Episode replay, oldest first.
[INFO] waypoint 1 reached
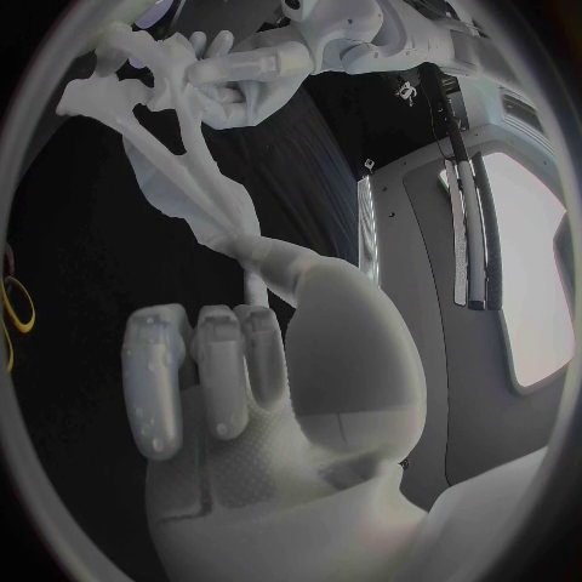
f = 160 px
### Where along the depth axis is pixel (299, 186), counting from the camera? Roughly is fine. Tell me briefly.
1.1 m from the camera.

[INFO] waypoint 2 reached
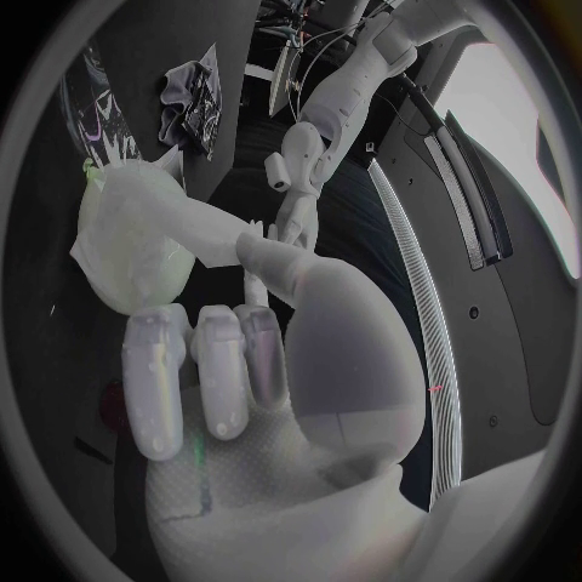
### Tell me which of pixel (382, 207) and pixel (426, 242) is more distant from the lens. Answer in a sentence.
Pixel (382, 207) sits farther back.

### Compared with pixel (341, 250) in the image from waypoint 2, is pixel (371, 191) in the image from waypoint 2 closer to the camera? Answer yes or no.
No

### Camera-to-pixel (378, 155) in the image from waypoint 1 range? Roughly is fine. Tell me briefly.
Maybe 2.1 m.

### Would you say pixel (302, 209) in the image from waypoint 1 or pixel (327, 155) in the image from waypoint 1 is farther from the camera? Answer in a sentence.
I think pixel (327, 155) in the image from waypoint 1.

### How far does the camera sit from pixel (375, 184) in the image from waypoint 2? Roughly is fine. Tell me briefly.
Maybe 2.2 m.

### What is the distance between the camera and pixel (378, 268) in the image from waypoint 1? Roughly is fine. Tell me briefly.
About 1.6 m from the camera.

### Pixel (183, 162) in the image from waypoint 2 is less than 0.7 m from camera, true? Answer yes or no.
Yes

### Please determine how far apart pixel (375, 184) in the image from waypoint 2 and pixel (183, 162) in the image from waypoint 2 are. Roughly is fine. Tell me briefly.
Around 2.8 m.

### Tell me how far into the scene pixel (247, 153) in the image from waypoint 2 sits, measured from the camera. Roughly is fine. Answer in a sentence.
The camera is 1.3 m from pixel (247, 153) in the image from waypoint 2.

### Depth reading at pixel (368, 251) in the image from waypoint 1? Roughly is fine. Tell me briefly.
1.8 m from the camera.

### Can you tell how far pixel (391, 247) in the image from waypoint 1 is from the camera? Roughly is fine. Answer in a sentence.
Pixel (391, 247) in the image from waypoint 1 sits about 1.6 m away.

